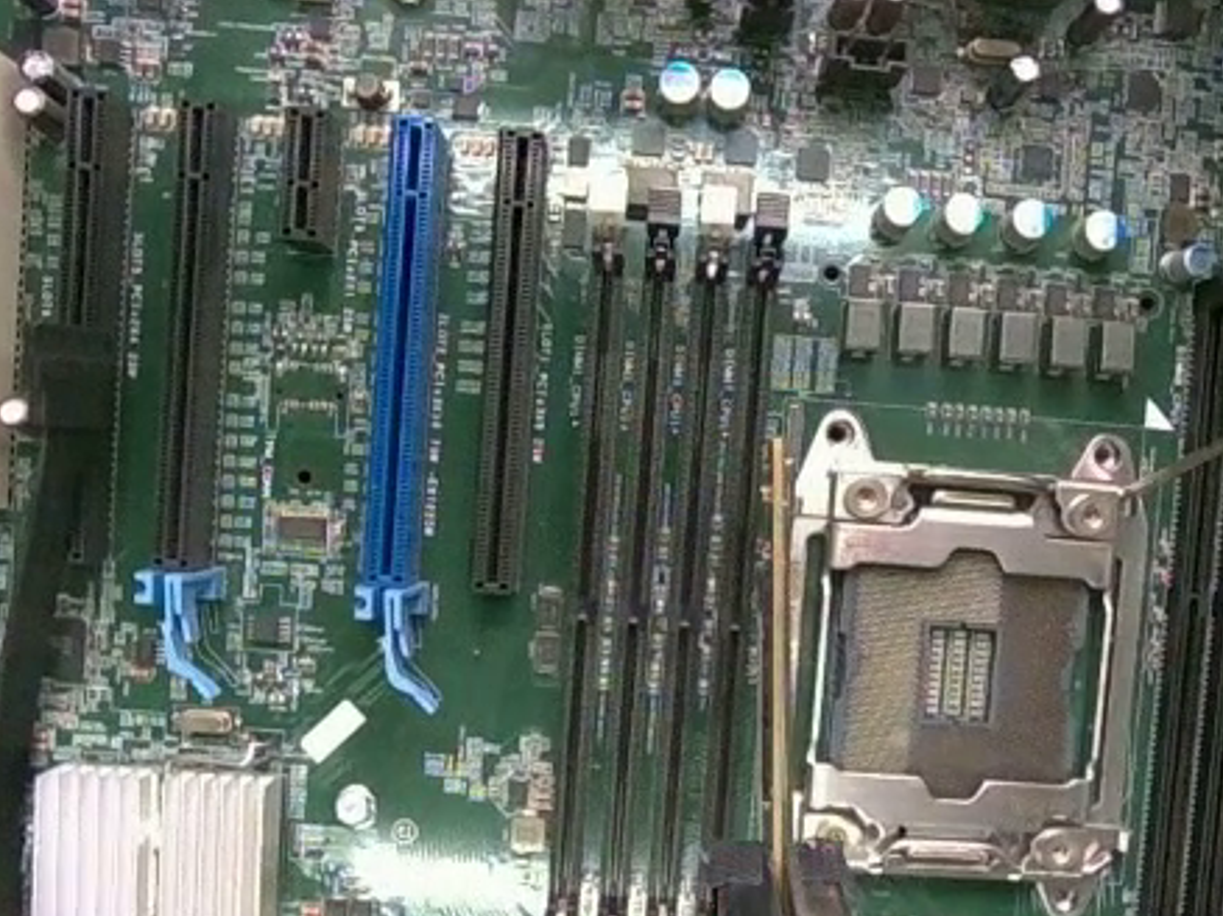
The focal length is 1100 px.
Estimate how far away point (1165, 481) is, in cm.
23.0
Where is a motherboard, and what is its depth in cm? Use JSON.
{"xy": [478, 417], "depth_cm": 22.1}
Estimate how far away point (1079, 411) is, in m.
0.228
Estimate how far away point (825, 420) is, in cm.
22.5
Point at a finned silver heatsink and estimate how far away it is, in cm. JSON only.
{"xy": [157, 861], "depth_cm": 21.5}
